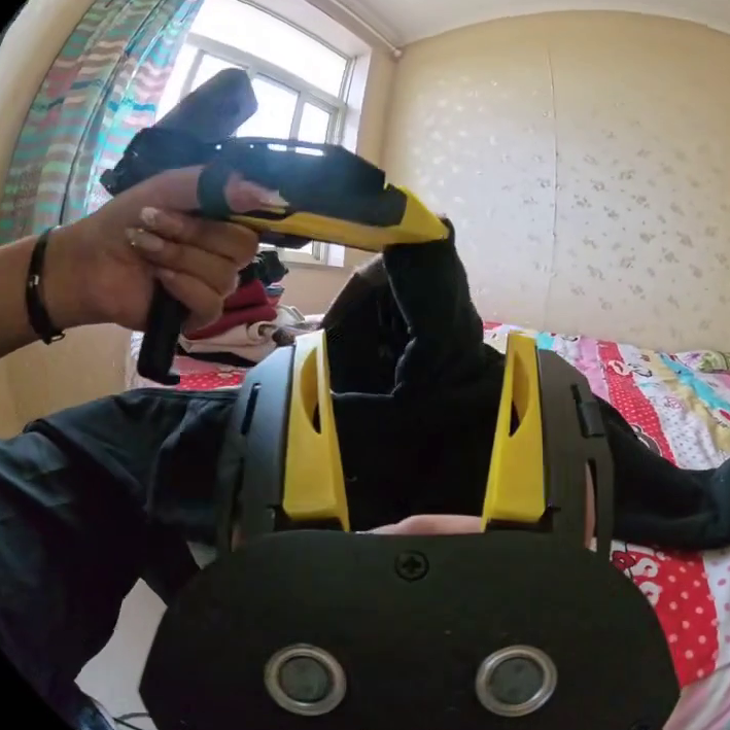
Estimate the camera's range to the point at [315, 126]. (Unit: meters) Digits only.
1.806
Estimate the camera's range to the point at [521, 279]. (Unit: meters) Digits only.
1.524
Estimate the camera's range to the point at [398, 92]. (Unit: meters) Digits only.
1.827
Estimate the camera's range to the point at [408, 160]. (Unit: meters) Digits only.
1.903
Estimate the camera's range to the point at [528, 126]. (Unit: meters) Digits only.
1.249
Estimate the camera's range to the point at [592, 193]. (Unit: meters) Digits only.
1.114
